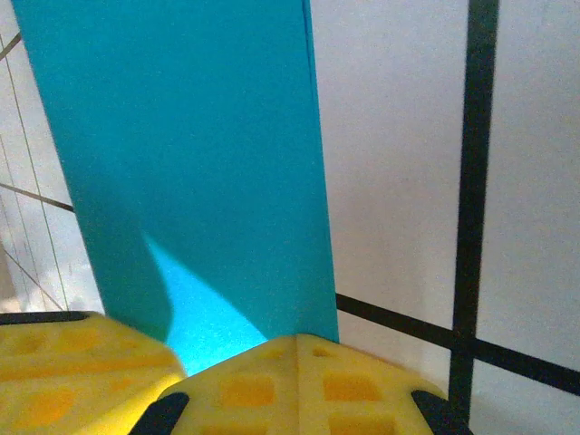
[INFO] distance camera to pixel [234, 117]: 7.6cm
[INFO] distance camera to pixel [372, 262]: 6.3cm
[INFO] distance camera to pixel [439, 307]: 5.7cm
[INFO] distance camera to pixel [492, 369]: 5.3cm
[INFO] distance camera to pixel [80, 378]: 7.9cm
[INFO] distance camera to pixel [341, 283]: 6.9cm
